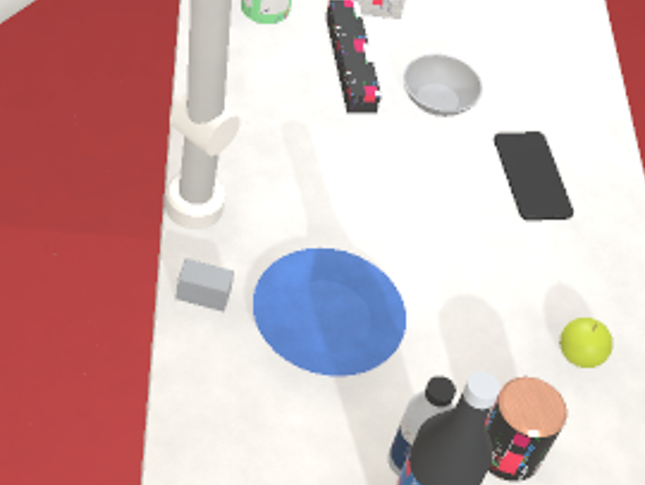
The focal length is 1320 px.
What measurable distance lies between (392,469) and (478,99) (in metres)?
0.577

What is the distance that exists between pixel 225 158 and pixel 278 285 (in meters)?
0.221

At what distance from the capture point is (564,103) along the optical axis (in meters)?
1.918

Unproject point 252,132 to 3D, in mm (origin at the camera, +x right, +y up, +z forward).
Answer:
(-95, 150, 1796)

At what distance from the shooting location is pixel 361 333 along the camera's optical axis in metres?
1.618

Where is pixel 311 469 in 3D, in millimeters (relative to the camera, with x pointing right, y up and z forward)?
(-13, -254, 1500)

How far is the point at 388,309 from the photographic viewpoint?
1635mm

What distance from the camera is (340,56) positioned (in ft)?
6.138

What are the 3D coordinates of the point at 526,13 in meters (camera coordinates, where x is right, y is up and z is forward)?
(0.306, 0.346, 2.027)

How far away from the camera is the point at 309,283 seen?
1.651 meters

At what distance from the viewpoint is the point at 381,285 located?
1.653 meters

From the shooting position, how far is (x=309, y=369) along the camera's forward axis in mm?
1558

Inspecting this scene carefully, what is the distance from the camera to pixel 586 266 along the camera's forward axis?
5.714 feet

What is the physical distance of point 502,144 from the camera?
1.840m
